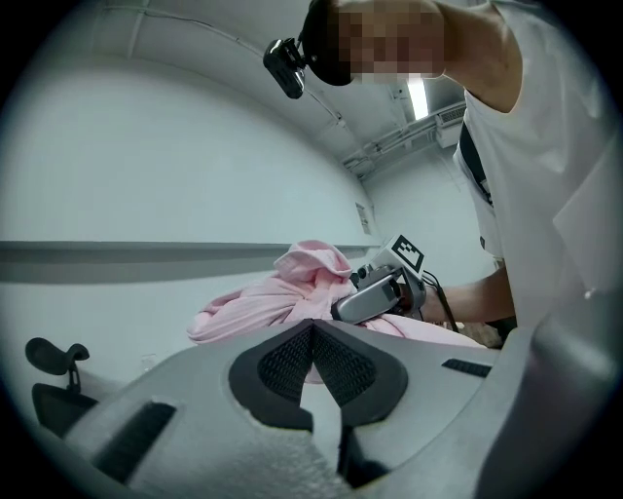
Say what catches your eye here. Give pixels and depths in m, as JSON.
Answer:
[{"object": "cloth", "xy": [281, 291], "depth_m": 0.145}]

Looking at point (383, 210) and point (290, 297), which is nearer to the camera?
point (290, 297)

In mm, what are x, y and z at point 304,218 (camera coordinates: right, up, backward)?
(-31, 259, -1182)

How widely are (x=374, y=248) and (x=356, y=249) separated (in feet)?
1.579

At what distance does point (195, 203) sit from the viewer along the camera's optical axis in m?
0.615

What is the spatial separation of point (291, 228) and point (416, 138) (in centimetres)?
280.4

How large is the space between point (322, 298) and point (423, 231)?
2702mm

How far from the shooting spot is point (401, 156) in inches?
82.42

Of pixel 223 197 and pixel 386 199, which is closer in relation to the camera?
pixel 223 197

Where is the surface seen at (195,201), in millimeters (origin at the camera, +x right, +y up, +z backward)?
(-564, 248, -615)

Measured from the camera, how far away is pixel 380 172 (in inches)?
95.11

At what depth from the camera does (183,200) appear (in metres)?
0.573

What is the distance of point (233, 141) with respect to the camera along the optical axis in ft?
2.767

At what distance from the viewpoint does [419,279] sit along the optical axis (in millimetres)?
161

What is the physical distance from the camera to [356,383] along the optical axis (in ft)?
0.197

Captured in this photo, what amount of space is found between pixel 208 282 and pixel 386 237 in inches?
103.93

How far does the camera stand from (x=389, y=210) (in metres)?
2.383

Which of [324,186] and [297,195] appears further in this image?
[324,186]
